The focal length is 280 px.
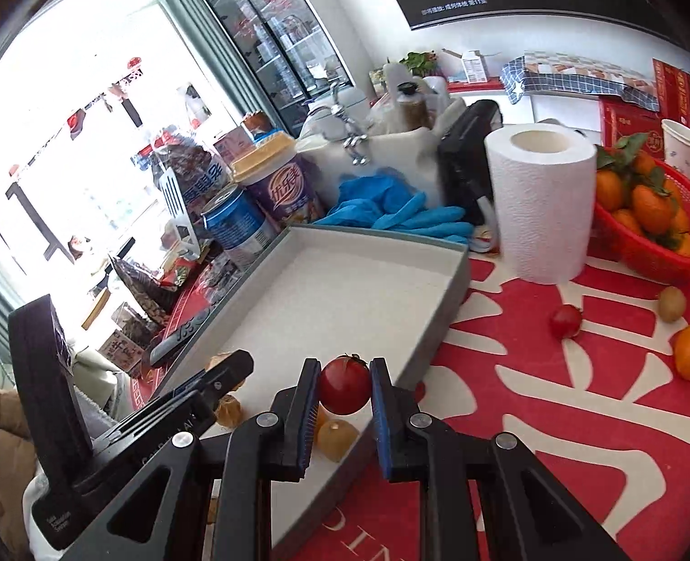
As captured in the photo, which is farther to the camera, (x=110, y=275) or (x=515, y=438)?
(x=110, y=275)

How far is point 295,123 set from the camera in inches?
86.02

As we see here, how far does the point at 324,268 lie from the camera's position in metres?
0.285

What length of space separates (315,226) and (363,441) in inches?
8.37

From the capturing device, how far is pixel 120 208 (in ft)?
7.835

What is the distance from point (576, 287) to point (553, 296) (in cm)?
2.3

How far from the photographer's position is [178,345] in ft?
0.976

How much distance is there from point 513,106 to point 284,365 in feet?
5.145

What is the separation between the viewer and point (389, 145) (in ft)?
0.742

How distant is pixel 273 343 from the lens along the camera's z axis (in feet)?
0.800

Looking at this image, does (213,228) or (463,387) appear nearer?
(463,387)

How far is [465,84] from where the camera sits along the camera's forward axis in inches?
46.88

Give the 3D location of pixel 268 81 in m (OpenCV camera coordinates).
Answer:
(-0.663, -1.755, 1.950)

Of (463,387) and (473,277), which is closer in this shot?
(463,387)

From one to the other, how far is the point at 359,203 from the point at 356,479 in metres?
0.231

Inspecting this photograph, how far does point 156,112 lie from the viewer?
2357mm

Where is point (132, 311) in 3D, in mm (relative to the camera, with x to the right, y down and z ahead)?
(-476, 63, 492)

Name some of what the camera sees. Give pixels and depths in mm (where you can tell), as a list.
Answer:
- small red tomato (344, 384): 104 mm
- husked fruit (228, 409): 184 mm
- yellowish round fruit (336, 439): 138 mm
- kiwi (672, 303)
- paper towel roll (540, 202): 132 mm
